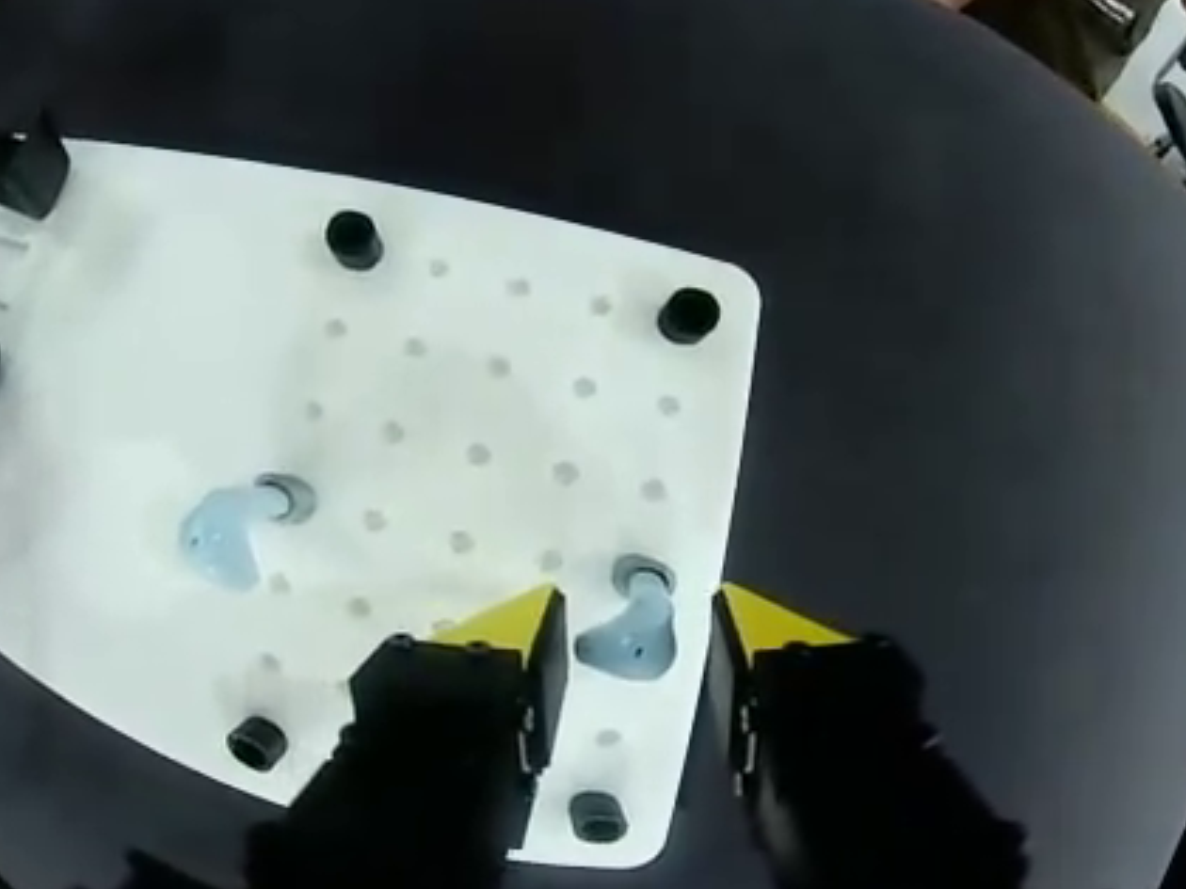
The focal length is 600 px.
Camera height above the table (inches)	5.5
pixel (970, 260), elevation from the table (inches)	0.0
